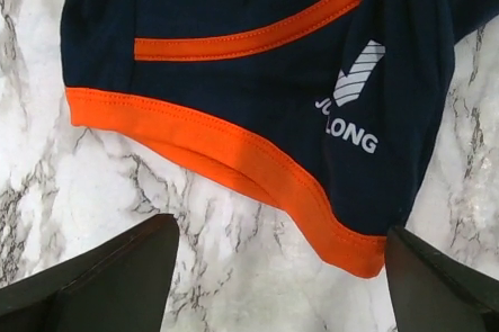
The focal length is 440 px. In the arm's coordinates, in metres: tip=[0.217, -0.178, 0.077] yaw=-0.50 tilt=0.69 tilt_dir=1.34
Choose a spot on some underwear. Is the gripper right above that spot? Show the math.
Underwear: pixel (268, 45)
Spot straight below the gripper: (295, 207)
Gap right in the image ≈ -0.014 m
Gap up in the image ≈ 0.067 m
Image right, in the arm's axes = (cos(yaw), sin(yaw)) = (cos(-0.50), sin(-0.50)) = (0.878, -0.479)
Image up, in the arm's axes = (-sin(yaw), cos(yaw)) = (0.479, 0.878)
Move = gap right · image right + gap up · image up = -0.014 · (0.878, -0.479) + 0.067 · (0.479, 0.878) = (0.020, 0.066) m
Target = tip + move = (0.217, -0.178) + (0.020, 0.066) = (0.237, -0.112) m
Length of the move = √(0.020² + 0.066²) = 0.069 m
Lined up (within 0.02 m)? 0.069 ≥ 0.02, so no
